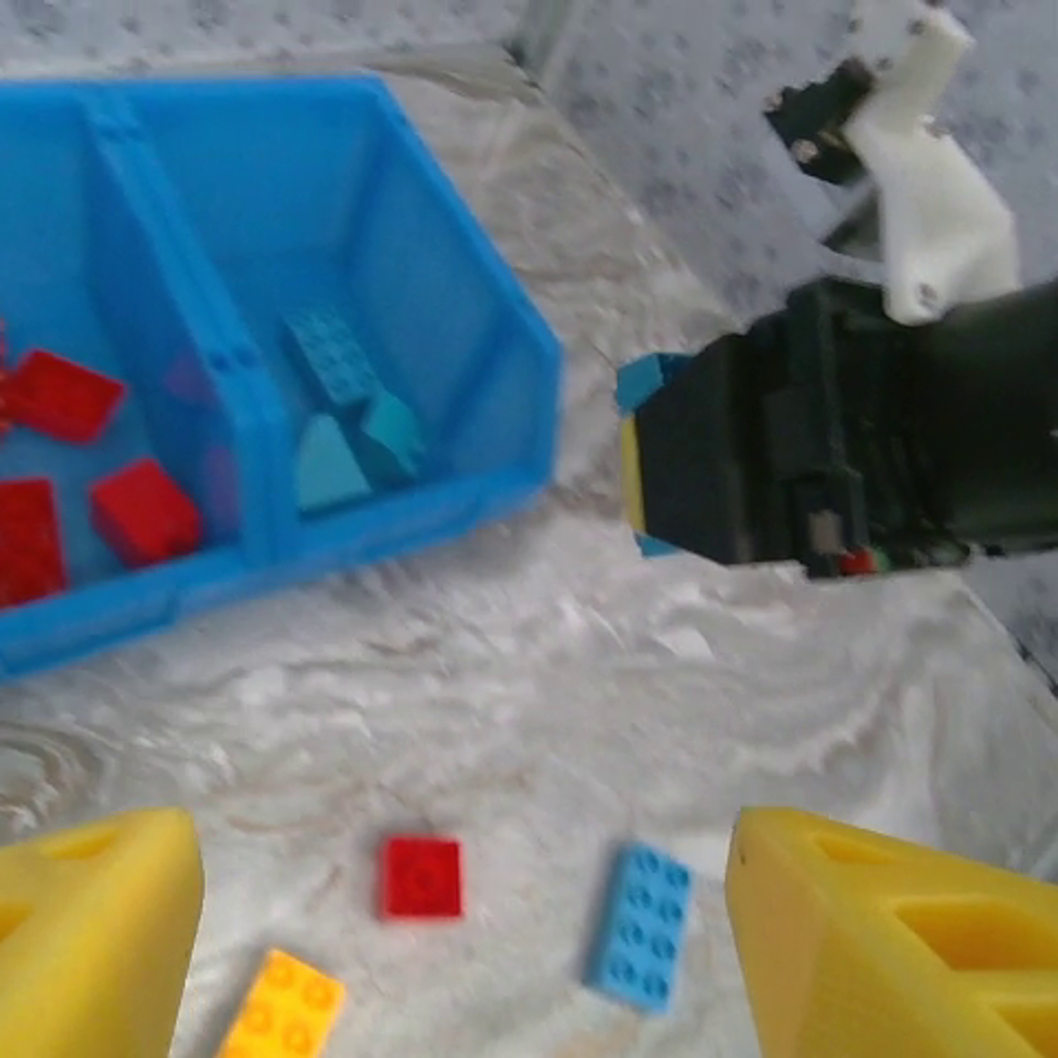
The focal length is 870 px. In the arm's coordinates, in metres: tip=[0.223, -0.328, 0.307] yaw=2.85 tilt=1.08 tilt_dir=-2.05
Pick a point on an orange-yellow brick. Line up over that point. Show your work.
Orange-yellow brick: at (292, 1008)
Going straight down, the gripper lands at: (206, 1036)
Offset right in the image ≈ 0.028 m
Offset up in the image ≈ 0.008 m
Image right, in the arm's axes = (cos(yaw), sin(yaw)) = (cos(2.85), sin(2.85)) = (-0.958, 0.287)
Image up, in the arm's axes = (-sin(yaw), cos(yaw)) = (-0.287, -0.958)
Move = offset right × image right + offset up × image up = 0.028 × (-0.958, 0.287) + 0.008 × (-0.287, -0.958) = (-0.029, 0.000) m
Goal = tip + move = (0.223, -0.328) + (-0.029, 0.000) = (0.194, -0.328) m
Length of the move = √((-0.029)² + 0.000²) = 0.029 m
Lined up already (within 0.02 m)? 0.029 ≥ 0.02, so no
